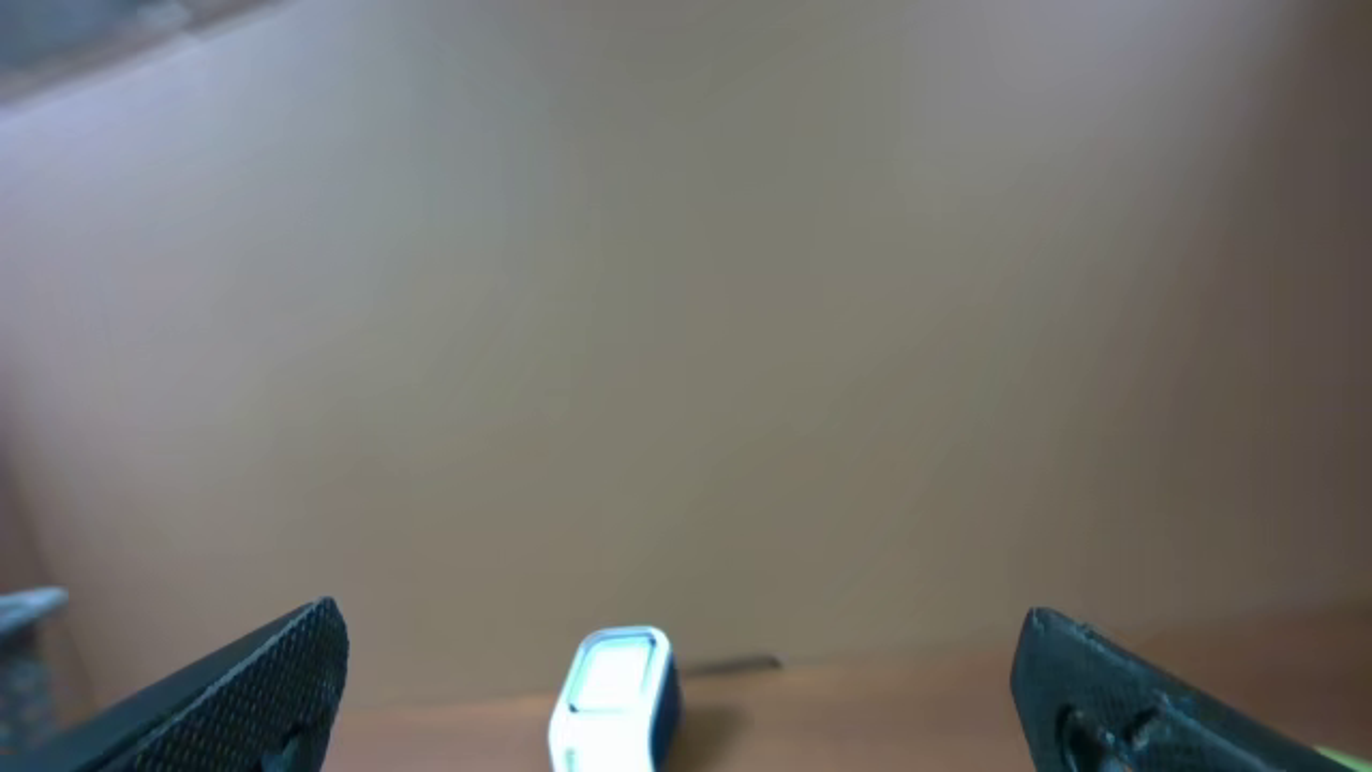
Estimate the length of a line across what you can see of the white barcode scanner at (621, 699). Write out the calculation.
True span ≈ 10.5 cm
Edge pixels: (558, 699), (680, 699)
Span in pixels = 680 − 558 = 122 px
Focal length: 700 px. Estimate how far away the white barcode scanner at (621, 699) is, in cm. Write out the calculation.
Distance from the camera = focal length × true span ÷ span in pixels = 700 × 10.5 ÷ 122 = 60.2 cm
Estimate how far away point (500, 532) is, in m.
0.719
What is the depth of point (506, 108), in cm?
64.1
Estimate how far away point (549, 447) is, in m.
0.689
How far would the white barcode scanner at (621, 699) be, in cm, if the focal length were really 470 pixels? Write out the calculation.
Distance from the camera = focal length × true span ÷ span in pixels = 470 × 10.5 ÷ 122 = 40.5 cm
